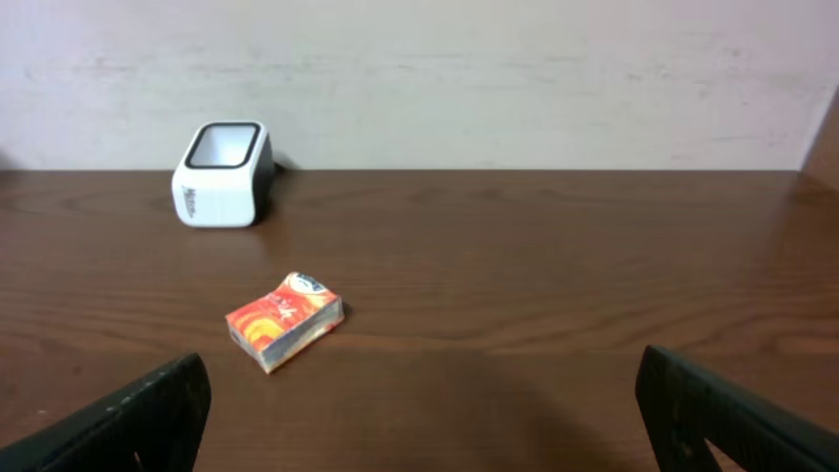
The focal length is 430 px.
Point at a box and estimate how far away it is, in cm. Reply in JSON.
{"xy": [283, 320], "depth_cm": 30.2}
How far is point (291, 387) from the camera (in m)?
0.288
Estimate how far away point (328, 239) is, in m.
0.446
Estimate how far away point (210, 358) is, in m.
0.309
